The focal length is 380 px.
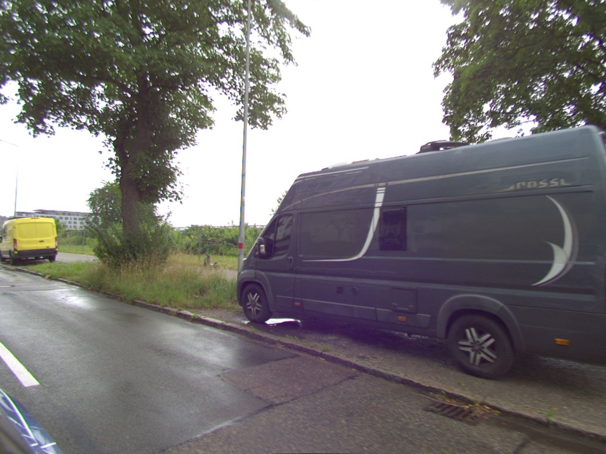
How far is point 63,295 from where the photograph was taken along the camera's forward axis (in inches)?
387

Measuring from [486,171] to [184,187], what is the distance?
11.8m

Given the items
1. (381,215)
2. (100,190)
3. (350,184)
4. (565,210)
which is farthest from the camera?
(100,190)

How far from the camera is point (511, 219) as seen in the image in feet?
13.3

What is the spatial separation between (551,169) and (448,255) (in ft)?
4.55

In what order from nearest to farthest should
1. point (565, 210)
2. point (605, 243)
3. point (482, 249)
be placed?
1. point (605, 243)
2. point (565, 210)
3. point (482, 249)

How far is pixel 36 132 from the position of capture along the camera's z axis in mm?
12919

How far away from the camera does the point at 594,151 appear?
355cm

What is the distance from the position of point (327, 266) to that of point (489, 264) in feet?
7.77

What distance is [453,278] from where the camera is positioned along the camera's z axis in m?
4.34

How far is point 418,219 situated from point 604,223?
187cm

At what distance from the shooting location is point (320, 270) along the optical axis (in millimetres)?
5763

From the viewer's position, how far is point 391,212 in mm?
5027

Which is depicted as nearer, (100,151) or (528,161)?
(528,161)

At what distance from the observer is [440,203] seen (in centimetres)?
456

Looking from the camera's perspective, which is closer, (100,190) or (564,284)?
(564,284)

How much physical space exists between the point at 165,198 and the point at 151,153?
1630mm

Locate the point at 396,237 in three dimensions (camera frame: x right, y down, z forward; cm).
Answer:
(125, 14, 500)

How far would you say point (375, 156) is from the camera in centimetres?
543

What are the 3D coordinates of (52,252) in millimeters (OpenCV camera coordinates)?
(-13965, 1406, 21603)

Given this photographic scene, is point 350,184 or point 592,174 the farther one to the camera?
point 350,184

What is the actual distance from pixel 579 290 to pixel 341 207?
303 centimetres

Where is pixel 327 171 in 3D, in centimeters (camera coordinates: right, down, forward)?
(39, -84, 588)
